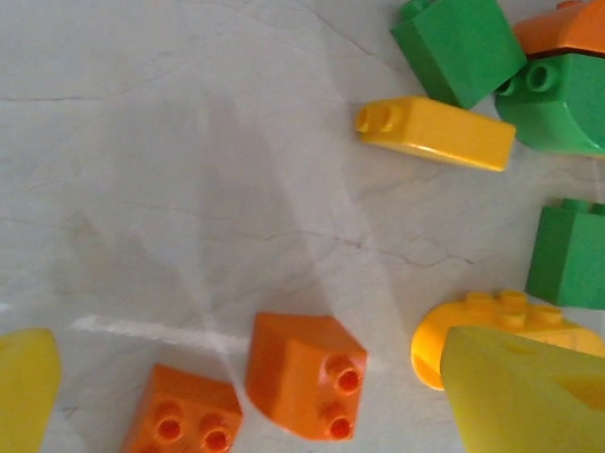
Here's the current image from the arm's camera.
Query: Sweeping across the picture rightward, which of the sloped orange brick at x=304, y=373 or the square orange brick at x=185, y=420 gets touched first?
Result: The square orange brick.
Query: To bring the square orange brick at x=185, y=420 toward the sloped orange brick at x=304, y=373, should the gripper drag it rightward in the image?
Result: Yes.
